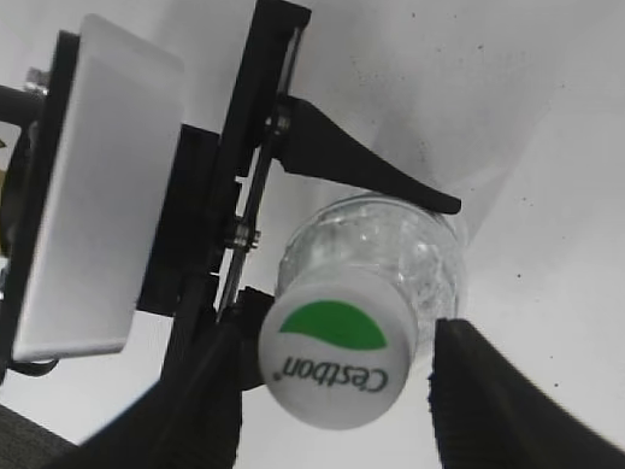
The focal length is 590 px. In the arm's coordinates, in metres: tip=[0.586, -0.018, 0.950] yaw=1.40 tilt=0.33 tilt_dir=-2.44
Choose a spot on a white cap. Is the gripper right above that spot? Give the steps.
White cap: at (338, 346)
Going straight down, the gripper lands at: (343, 356)
Offset right in the picture ≈ -0.001 m
Offset up in the picture ≈ 0.002 m
Picture right, in the arm's axes = (cos(yaw), sin(yaw)) = (cos(1.40), sin(1.40)) = (0.170, 0.985)
Picture up, in the arm's axes = (-sin(yaw), cos(yaw)) = (-0.985, 0.170)
Move = offset right * picture right + offset up * picture up = -0.001 * (0.170, 0.985) + 0.002 * (-0.985, 0.170) = (-0.002, -0.001) m
Target = tip + move = (0.586, -0.018) + (-0.002, -0.001) = (0.584, -0.019) m
Length of the move = sqrt((-0.002)^2 + (-0.001)^2) = 0.002 m
Lined up (within 0.02 m)? 0.002 < 0.02, so yes
